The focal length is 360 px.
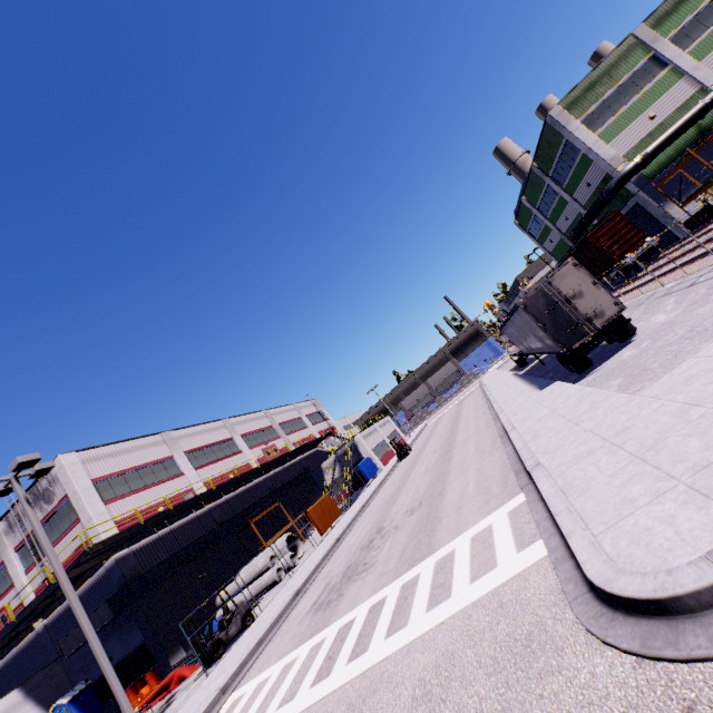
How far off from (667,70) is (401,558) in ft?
133

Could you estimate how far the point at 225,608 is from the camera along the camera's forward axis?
16.8 m

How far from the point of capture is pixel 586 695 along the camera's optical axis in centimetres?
333

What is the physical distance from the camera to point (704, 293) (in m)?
12.2

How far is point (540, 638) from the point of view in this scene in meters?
4.28

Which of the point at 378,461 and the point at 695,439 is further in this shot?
the point at 378,461

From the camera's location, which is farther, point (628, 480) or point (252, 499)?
point (252, 499)

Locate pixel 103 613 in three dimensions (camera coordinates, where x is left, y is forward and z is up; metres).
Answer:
(14.32, 20.14, -14.51)

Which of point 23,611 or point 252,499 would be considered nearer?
point 23,611

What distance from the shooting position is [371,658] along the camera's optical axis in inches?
263

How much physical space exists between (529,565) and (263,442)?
3888 centimetres

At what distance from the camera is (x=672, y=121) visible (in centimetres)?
2781

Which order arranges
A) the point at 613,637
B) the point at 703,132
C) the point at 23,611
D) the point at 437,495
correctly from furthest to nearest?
the point at 703,132 > the point at 23,611 > the point at 437,495 > the point at 613,637

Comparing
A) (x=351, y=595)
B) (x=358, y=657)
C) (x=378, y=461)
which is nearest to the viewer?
(x=358, y=657)

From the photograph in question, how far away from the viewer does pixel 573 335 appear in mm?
13984

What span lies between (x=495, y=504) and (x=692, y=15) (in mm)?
41972

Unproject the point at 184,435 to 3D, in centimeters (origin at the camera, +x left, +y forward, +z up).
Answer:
(1592, 3297, -726)

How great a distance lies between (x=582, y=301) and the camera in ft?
46.4

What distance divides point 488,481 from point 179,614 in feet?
74.3

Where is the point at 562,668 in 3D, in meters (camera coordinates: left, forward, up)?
(-2.16, 3.74, -3.28)

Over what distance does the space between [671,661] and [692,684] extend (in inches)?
9.5

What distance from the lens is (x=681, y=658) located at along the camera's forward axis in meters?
3.00

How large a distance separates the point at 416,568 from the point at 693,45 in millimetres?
42521
